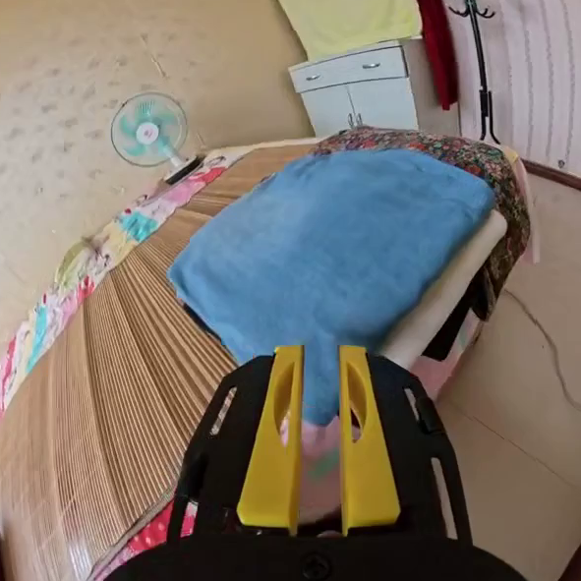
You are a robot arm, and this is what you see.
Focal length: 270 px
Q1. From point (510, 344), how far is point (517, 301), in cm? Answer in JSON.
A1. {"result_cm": 25}

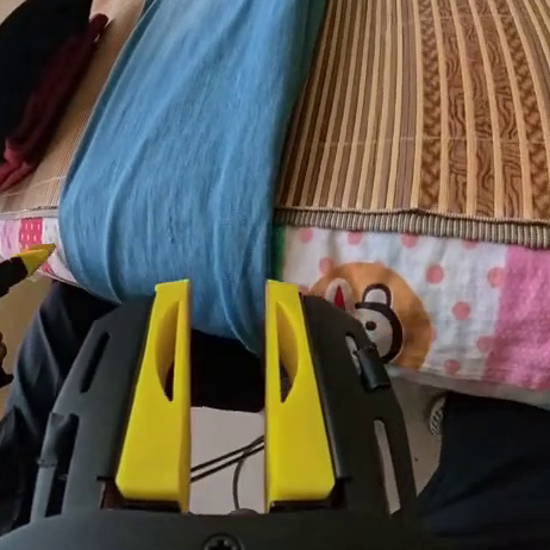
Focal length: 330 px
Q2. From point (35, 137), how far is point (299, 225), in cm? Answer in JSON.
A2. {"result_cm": 51}

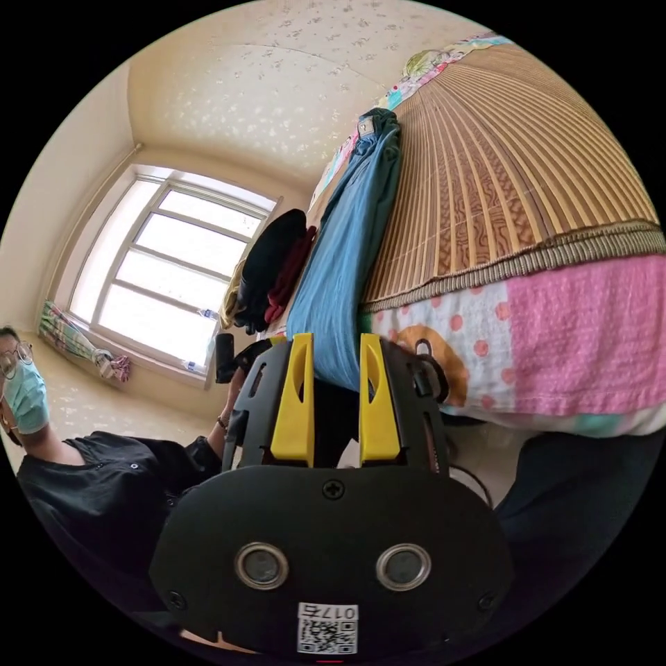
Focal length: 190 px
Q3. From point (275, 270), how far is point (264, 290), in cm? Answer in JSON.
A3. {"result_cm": 8}

